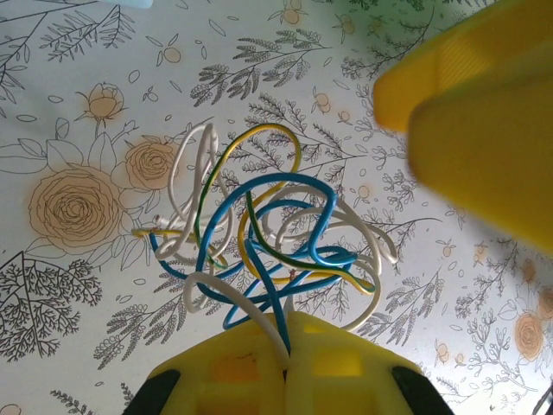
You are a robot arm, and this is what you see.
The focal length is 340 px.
**Question:** Estimate the camera's range to the spot at pixel (214, 379).
**Answer:** roughly 0.063 m

**Question:** Based on this photo, what's the distance between the spot at pixel (448, 307) and the spot at pixel (222, 175)?
**Answer:** roughly 0.198 m

**Question:** How far apart are the spot at pixel (67, 111) and the spot at pixel (214, 379) in real space, point to point?
**Answer:** roughly 0.159 m

**Question:** What's the distance to the spot at pixel (494, 79) from the camera position?
**Answer:** roughly 0.051 m

**Question:** What distance is the spot at pixel (448, 307) from the camera at?
**Answer:** roughly 0.255 m

**Question:** Please estimate how far the spot at pixel (333, 82) lies from the spot at pixel (494, 79).
**Answer:** roughly 0.197 m

**Question:** Estimate the distance from the camera to the spot at pixel (333, 82).
**Answer:** roughly 0.236 m

**Question:** How far does the camera sit from the spot at pixel (67, 111)?
**Answer:** roughly 0.164 m

